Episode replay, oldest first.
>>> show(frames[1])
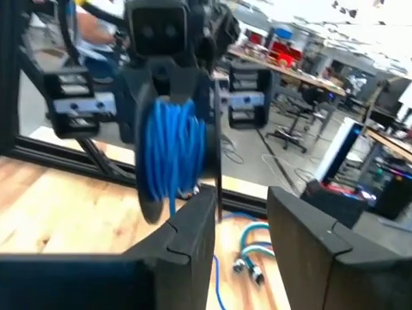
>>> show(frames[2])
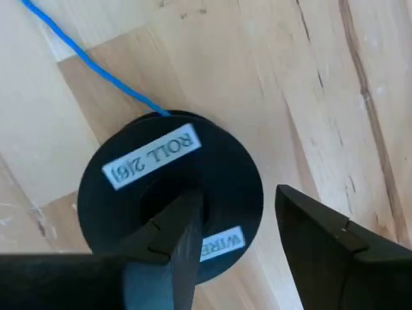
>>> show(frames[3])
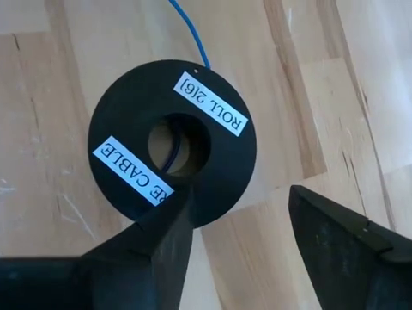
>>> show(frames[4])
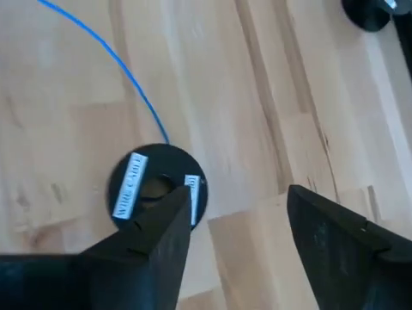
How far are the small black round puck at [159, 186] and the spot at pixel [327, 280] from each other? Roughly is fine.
15 centimetres

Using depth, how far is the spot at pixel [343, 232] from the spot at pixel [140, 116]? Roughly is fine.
17 centimetres

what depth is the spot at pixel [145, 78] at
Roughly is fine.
21 centimetres

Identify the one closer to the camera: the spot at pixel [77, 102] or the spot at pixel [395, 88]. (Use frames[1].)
the spot at pixel [77, 102]

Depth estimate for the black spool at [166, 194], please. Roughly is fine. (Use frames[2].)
10 centimetres

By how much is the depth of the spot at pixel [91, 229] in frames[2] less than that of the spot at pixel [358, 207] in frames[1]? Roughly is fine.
203 centimetres

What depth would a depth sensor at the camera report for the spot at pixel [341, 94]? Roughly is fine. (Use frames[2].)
12 centimetres

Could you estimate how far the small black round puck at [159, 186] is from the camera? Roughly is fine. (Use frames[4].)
20 centimetres

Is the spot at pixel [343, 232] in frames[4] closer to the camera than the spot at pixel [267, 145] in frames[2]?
yep

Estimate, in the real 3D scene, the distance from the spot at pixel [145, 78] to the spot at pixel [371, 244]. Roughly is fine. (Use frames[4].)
19 centimetres

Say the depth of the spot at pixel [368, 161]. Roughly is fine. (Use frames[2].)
13 centimetres

